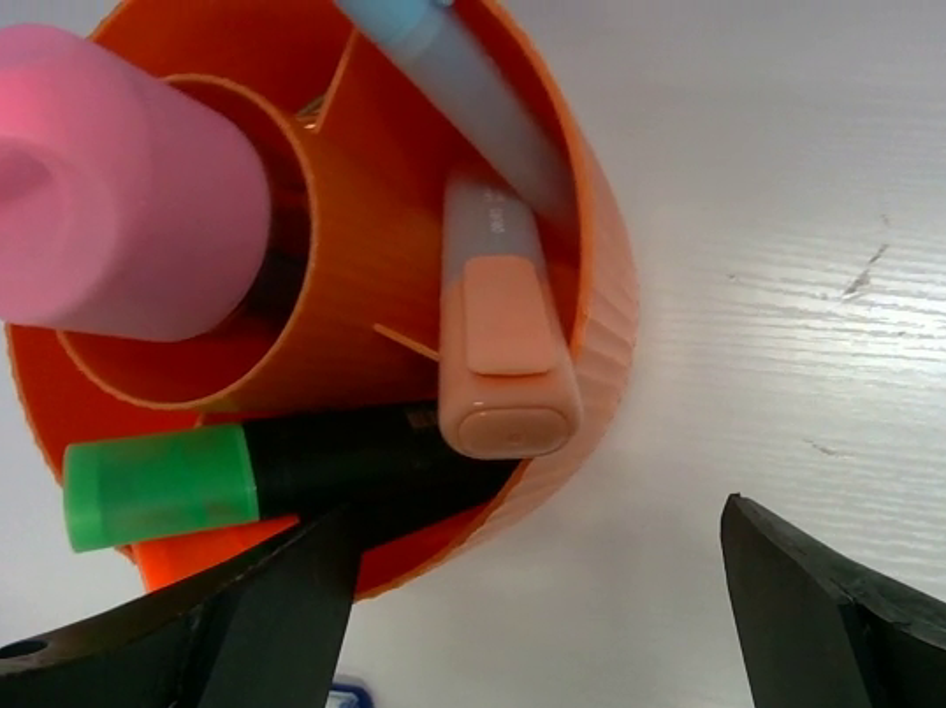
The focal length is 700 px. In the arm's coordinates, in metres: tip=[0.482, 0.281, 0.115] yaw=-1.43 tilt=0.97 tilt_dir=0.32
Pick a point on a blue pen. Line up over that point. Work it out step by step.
Blue pen: pixel (422, 36)
Where the gripper would land: (540, 516)
Offset right in the image: about -0.007 m
Offset up in the image: about 0.083 m
Image right, in the arm's axes = (cos(yaw), sin(yaw)) = (cos(-1.43), sin(-1.43)) = (0.140, -0.990)
Image up, in the arm's axes = (-sin(yaw), cos(yaw)) = (0.990, 0.140)
Move = offset right * image right + offset up * image up = -0.007 * (0.140, -0.990) + 0.083 * (0.990, 0.140) = (0.081, 0.019) m
Goal = tip + move = (0.482, 0.281) + (0.081, 0.019) = (0.563, 0.300) m
Distance to move = sqrt(0.081^2 + 0.019^2) = 0.083 m
Lined up already (within 0.02 m)? 0.083 >= 0.02, so no
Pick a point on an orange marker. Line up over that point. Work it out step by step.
Orange marker: pixel (509, 382)
Where the gripper would land: (540, 516)
Offset right in the image: about 0.005 m, after correcting for the viewing angle (in raw pixels, the point is left of the landing spot)
Offset up in the image: about 0.024 m
Image right, in the arm's axes = (cos(yaw), sin(yaw)) = (cos(-1.43), sin(-1.43)) = (0.140, -0.990)
Image up, in the arm's axes = (-sin(yaw), cos(yaw)) = (0.990, 0.140)
Move = offset right * image right + offset up * image up = 0.005 * (0.140, -0.990) + 0.024 * (0.990, 0.140) = (0.024, -0.002) m
Goal = tip + move = (0.482, 0.281) + (0.024, -0.002) = (0.506, 0.279) m
Distance to move = sqrt(0.024^2 + (-0.002)^2) = 0.024 m
Lined up already (within 0.02 m)? 0.024 >= 0.02, so no
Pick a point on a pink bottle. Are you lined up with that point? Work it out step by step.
Pink bottle: pixel (136, 202)
Where the gripper would land: (540, 516)
Offset right in the image: about -0.038 m
Offset up in the image: about 0.048 m
Image right, in the arm's axes = (cos(yaw), sin(yaw)) = (cos(-1.43), sin(-1.43)) = (0.140, -0.990)
Image up, in the arm's axes = (-sin(yaw), cos(yaw)) = (0.990, 0.140)
Move = offset right * image right + offset up * image up = -0.038 * (0.140, -0.990) + 0.048 * (0.990, 0.140) = (0.042, 0.044) m
Goal = tip + move = (0.482, 0.281) + (0.042, 0.044) = (0.524, 0.325) m
Distance to move = sqrt(0.042^2 + 0.044^2) = 0.061 m
Lined up (within 0.02 m)? 0.061 >= 0.02, so no
